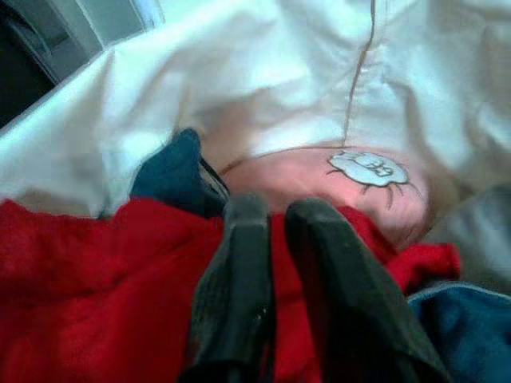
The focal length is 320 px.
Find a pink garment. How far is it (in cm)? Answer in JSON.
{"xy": [373, 181], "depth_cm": 30.4}
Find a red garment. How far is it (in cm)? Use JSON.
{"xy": [97, 293], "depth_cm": 18.2}
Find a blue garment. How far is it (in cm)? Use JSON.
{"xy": [465, 318], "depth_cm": 15.6}
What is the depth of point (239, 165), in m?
0.330
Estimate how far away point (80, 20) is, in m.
0.325
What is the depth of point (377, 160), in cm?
33.2
